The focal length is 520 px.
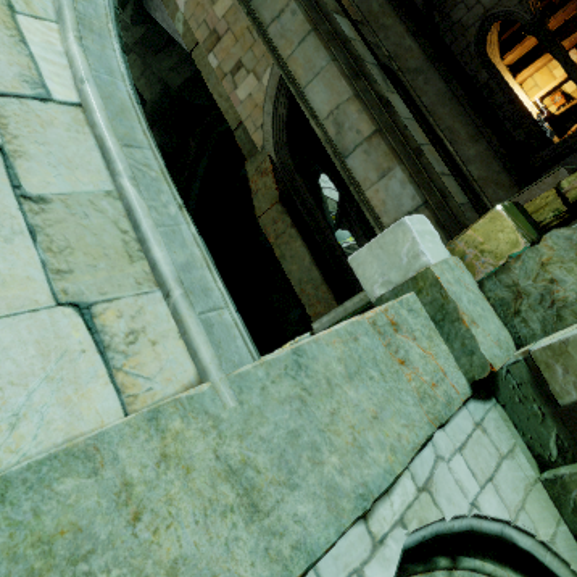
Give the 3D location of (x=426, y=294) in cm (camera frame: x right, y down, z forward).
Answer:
(93, 2, 351)

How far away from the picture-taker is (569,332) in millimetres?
3332

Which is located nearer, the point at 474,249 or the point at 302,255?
the point at 474,249

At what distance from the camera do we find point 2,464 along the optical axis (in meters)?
1.55

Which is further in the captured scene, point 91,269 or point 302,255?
point 302,255

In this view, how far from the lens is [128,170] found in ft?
7.52

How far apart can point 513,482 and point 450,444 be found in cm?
61

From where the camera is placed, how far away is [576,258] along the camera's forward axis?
3.41 meters

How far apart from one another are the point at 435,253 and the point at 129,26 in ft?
55.8

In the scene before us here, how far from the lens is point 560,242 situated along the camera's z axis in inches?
136

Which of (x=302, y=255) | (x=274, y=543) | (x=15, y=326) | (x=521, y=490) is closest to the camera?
(x=15, y=326)

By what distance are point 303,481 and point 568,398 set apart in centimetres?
212

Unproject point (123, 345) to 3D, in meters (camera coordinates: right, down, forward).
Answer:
(-0.62, 0.20, 1.97)

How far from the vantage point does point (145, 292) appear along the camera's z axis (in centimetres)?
214

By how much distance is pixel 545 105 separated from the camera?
11.0 metres

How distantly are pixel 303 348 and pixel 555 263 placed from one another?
2022mm

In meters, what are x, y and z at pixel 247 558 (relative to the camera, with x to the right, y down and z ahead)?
(-0.14, 0.90, 1.87)

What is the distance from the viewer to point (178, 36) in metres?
13.5

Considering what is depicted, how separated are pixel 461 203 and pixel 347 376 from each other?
3242 millimetres

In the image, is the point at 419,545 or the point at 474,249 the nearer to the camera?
the point at 419,545

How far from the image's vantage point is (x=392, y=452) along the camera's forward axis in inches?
103

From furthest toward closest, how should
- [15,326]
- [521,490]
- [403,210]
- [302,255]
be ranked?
1. [302,255]
2. [403,210]
3. [521,490]
4. [15,326]

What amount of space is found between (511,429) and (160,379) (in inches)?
106
